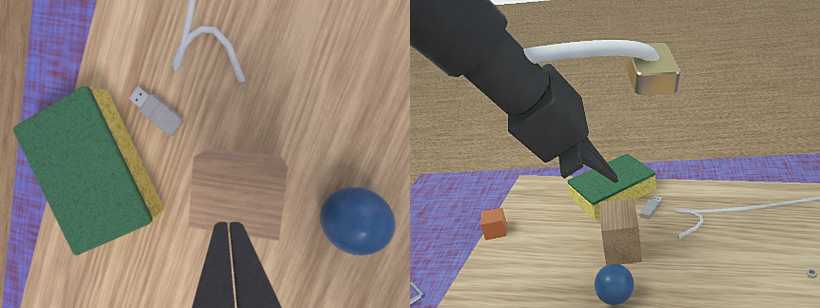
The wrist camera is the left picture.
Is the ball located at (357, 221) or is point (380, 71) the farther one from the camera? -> Point (380, 71).
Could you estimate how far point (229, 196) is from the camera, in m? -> 0.170 meters.
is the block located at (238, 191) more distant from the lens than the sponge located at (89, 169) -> No.
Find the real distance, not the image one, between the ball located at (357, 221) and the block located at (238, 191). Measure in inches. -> 2.8 inches.
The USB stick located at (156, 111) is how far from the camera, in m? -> 0.221 meters.
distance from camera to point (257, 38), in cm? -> 21.0 centimeters.
